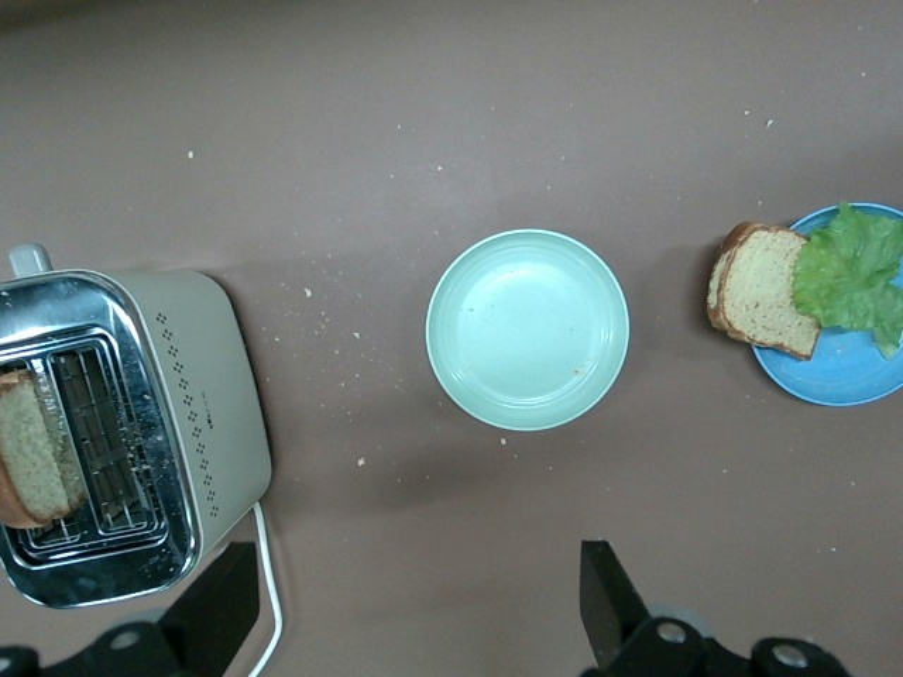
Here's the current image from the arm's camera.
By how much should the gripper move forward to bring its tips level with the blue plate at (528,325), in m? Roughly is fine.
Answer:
0.39
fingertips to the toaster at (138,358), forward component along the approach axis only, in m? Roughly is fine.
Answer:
0.22
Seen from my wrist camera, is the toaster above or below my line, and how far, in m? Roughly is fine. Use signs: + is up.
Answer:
+0.03
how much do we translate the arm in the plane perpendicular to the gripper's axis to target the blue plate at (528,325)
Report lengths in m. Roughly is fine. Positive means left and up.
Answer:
[-0.08, +0.05]
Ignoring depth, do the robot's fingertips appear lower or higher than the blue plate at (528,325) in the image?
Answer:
lower
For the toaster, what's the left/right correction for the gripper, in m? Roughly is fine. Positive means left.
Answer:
+0.21
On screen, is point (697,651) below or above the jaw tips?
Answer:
below
